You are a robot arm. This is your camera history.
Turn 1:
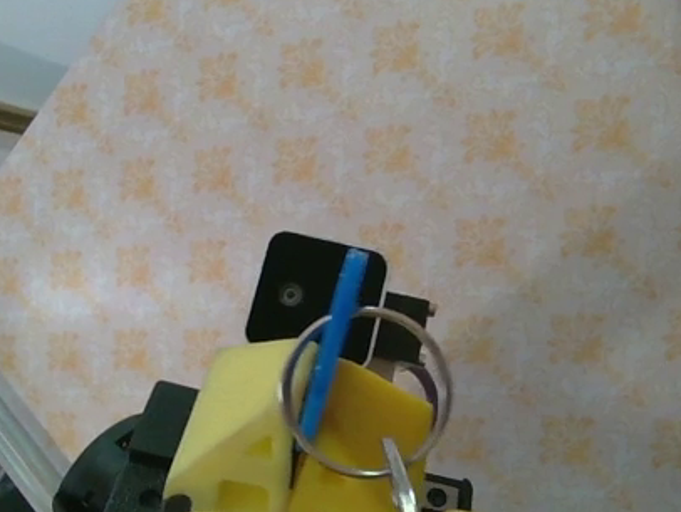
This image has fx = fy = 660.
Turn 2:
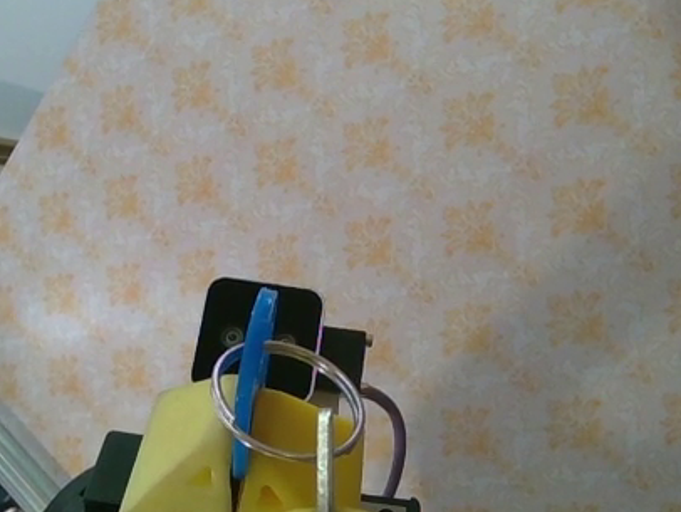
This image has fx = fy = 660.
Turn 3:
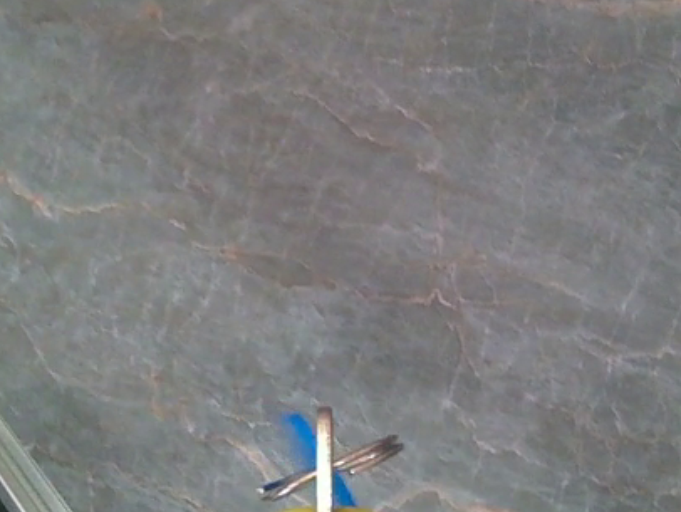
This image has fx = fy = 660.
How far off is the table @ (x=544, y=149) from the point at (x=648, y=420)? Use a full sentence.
In the real scene, the point at (x=648, y=420) and the table @ (x=544, y=149) are separated by 13.3 cm, point to point.
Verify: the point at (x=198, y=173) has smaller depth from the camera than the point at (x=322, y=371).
no
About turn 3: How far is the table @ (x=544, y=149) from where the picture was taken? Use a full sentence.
The table @ (x=544, y=149) appears at a camera distance of 32.1 cm.
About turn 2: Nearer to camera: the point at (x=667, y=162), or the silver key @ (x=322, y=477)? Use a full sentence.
The point at (x=667, y=162) and the silver key @ (x=322, y=477) differ in depth, and the closer of them is the silver key @ (x=322, y=477).
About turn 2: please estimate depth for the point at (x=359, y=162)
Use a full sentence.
In camera coordinates, the point at (x=359, y=162) has a depth of 62.6 cm.
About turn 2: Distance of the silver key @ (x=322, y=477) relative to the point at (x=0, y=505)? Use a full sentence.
The 3D distance between the point at (x=0, y=505) and the silver key @ (x=322, y=477) comes to 532.8 cm.
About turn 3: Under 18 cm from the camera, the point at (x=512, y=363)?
no
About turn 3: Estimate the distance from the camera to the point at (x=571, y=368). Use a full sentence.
By my estimate, the point at (x=571, y=368) is 29.7 cm from the camera.
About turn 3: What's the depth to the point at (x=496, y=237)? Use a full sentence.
The distance between the lens and the point at (x=496, y=237) is 32.2 cm.
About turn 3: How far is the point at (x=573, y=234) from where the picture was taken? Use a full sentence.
Measured from the camera, the point at (x=573, y=234) is 30.8 cm away.
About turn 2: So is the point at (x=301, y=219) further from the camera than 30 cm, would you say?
yes
